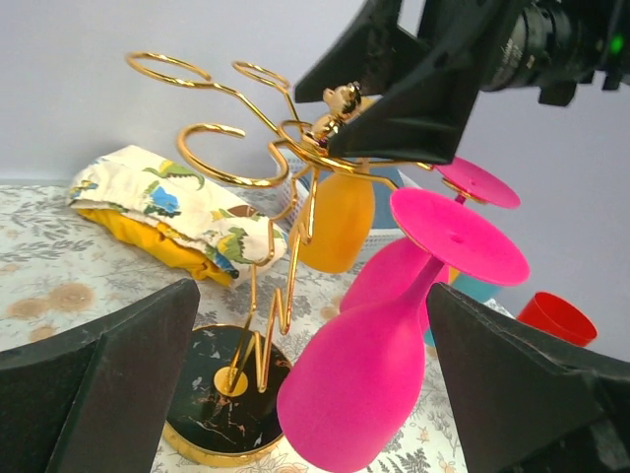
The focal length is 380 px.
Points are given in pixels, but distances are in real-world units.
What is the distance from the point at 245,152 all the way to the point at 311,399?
2.053ft

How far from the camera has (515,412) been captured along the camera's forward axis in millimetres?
85

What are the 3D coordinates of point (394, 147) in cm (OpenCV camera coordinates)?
(4.8, -5.9, 23.9)

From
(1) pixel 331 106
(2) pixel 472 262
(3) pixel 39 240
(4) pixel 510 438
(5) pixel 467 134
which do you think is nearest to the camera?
(4) pixel 510 438

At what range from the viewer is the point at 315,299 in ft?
1.923

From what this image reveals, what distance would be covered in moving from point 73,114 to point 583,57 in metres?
0.621

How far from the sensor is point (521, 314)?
0.509 m

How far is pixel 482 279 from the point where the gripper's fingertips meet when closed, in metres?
0.074

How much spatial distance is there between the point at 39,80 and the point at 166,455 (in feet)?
1.645

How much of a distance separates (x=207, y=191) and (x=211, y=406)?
36.5cm

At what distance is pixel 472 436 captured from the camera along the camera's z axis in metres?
0.109

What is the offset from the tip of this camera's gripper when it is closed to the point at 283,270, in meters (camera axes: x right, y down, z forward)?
(-0.051, 0.027, 0.463)

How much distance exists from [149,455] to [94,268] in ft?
1.413

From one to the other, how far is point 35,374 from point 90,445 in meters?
0.026

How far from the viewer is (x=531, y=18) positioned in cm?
23.7

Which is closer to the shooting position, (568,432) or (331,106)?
(568,432)

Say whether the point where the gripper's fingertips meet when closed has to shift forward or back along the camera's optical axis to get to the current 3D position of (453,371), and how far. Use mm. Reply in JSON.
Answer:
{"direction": "back", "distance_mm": 27}

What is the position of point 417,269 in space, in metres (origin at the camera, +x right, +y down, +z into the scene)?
(0.081, 0.022, 0.309)

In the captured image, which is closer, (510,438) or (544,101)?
(510,438)

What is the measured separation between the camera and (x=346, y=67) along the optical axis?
0.278m

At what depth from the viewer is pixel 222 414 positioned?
1.204 ft

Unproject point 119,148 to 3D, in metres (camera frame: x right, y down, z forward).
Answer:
(-0.327, -0.155, 0.627)

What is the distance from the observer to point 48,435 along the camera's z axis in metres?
0.069

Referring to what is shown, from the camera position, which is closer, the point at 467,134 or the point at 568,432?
the point at 568,432

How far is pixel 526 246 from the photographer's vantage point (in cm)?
80.5

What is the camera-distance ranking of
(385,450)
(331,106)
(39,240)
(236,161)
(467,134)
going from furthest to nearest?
(467,134) > (236,161) > (39,240) > (385,450) > (331,106)

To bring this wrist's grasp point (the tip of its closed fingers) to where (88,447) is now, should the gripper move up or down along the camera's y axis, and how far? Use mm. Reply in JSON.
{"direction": "down", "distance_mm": 25}
